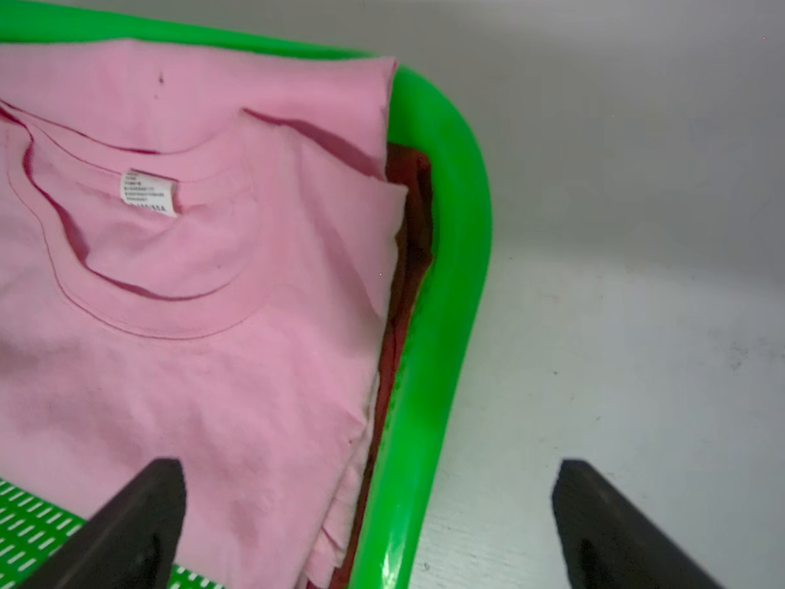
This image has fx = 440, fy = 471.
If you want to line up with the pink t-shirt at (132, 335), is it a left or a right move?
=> left
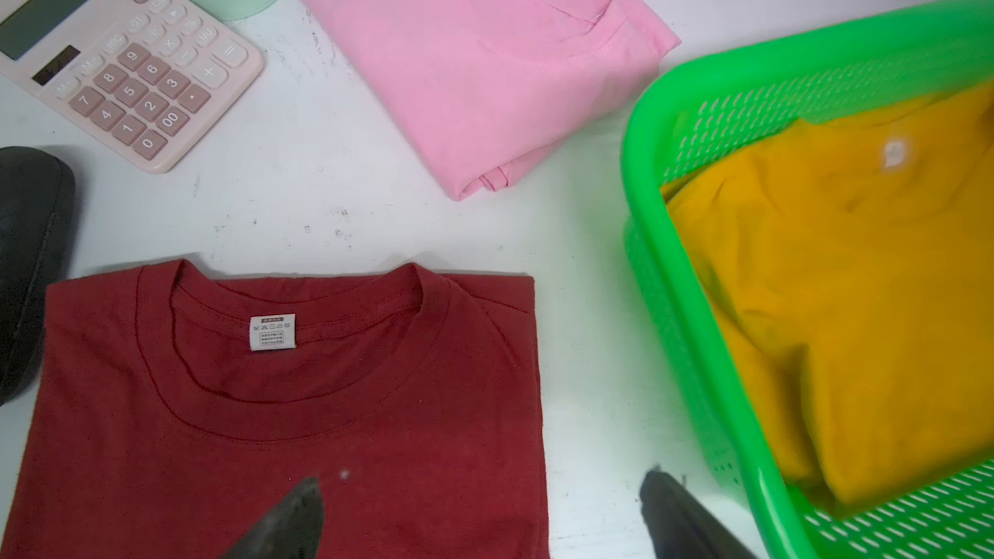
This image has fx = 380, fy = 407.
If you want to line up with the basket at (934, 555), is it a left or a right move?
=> right
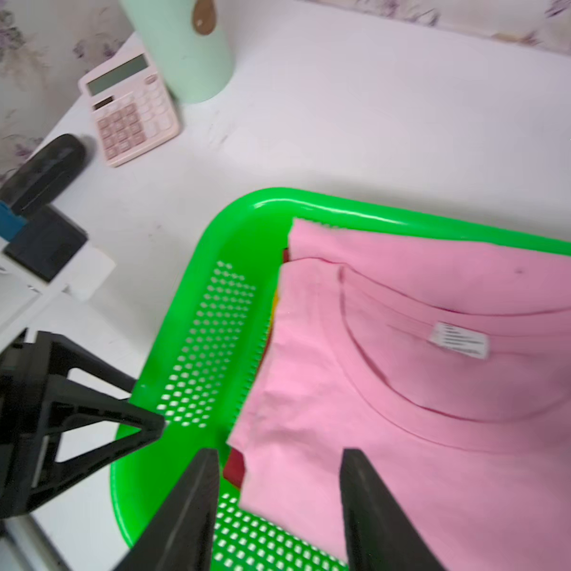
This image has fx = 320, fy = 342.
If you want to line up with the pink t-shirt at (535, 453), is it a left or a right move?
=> right
